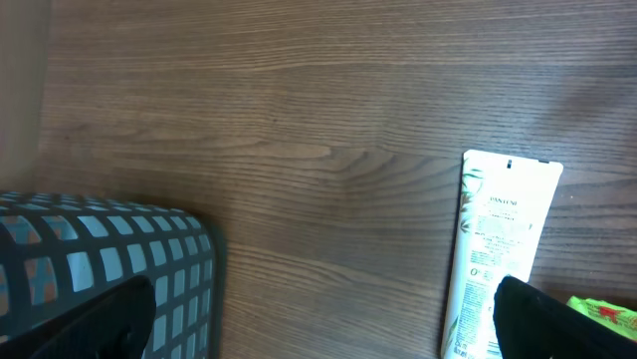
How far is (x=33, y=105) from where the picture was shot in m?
0.502

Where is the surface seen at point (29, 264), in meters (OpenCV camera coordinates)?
(-0.156, 0.045, 0.172)

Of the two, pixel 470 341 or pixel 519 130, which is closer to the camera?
pixel 470 341

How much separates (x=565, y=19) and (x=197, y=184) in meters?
0.412

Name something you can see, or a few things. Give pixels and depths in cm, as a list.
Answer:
- white tube [498, 250]: 27.1 cm

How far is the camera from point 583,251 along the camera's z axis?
27.2cm

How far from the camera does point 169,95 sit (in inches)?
16.37

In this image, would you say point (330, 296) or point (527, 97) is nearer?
point (527, 97)

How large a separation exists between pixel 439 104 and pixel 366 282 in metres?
0.191

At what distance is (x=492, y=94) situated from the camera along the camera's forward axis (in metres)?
0.296

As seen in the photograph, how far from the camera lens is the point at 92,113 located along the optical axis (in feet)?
1.514

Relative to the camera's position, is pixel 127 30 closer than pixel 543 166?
No

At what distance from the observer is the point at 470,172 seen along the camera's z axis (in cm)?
29.2

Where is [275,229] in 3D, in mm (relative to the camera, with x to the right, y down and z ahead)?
(-50, 55, 364)

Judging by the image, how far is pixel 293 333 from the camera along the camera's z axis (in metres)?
0.356

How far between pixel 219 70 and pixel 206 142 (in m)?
0.089

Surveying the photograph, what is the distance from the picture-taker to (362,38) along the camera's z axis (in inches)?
13.23

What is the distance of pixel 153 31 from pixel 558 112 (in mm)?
475
